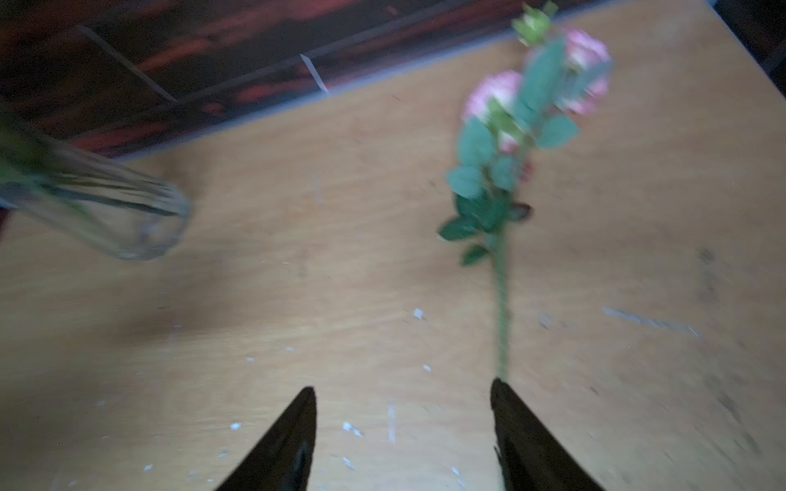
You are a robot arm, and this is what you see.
The end effector points straight at the pink rose at (498, 87) after shifting 95 millimetres right and 95 millimetres up.
Moving straight along its axis, the tool tip reaches the level of the vase after 237 millimetres.
The forward distance from the fingertips along the tool axis to the pink rose at (498, 87) is 243 millimetres.
The lateral move that lines the hand up with the vase is 328 millimetres left.
